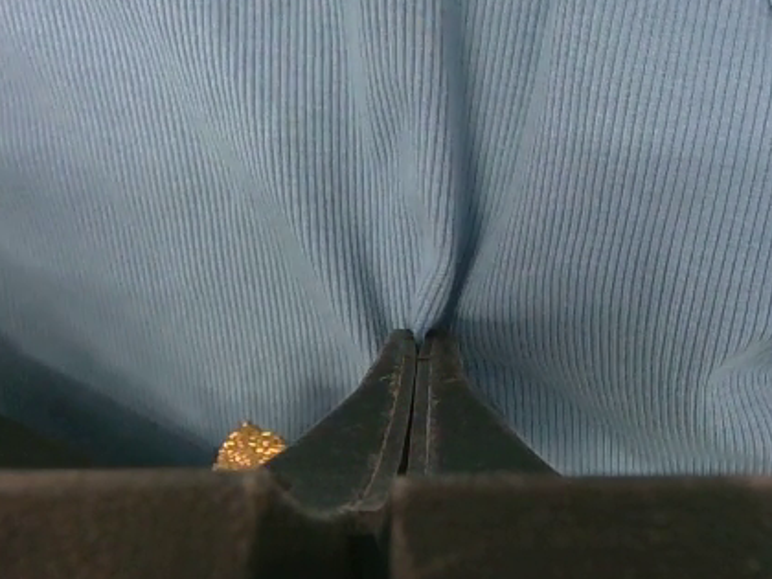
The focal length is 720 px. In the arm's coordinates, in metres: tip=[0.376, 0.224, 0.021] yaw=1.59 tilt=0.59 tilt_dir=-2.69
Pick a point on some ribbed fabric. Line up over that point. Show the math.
Ribbed fabric: at (239, 92)
Where the gripper would land: (426, 340)
Gap right in the picture ≈ -0.034 m
Gap up in the picture ≈ 0.051 m
Picture right, in the arm's axes = (cos(yaw), sin(yaw)) = (cos(1.59), sin(1.59)) = (-0.019, 1.000)
Picture up, in the arm's axes = (-sin(yaw), cos(yaw)) = (-1.000, -0.019)
Move = gap right × picture right + gap up × picture up = -0.034 × (-0.019, 1.000) + 0.051 × (-1.000, -0.019) = (-0.050, -0.035) m
New position = tip + move = (0.376, 0.224) + (-0.050, -0.035) = (0.326, 0.189) m
Distance to move = √((-0.050)² + (-0.035)²) = 0.061 m
Lined up before moving (within 0.02 m)? 0.061 ≥ 0.02, so no
